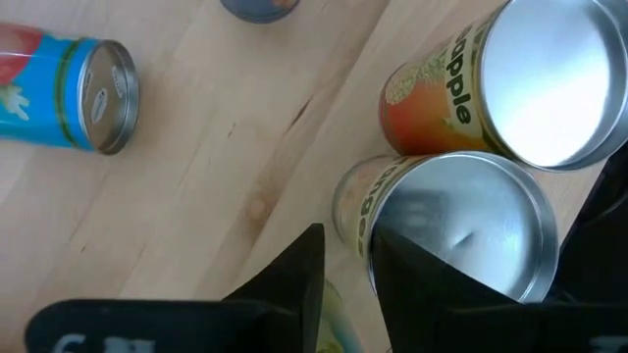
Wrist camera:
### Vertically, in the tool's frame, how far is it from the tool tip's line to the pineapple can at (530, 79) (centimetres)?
It's 5.1 centimetres up.

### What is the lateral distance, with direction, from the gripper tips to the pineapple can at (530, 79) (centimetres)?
I'd say 6.5 centimetres right.

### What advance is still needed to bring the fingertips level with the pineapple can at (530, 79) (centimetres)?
Around 2.0 centimetres to go.

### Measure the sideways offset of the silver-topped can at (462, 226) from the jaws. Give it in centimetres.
Approximately 4.3 centimetres right.

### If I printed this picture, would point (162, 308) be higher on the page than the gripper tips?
No.

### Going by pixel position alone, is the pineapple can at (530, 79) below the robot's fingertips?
No.

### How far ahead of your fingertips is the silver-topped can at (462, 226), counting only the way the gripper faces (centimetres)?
I'd say 0.6 centimetres.

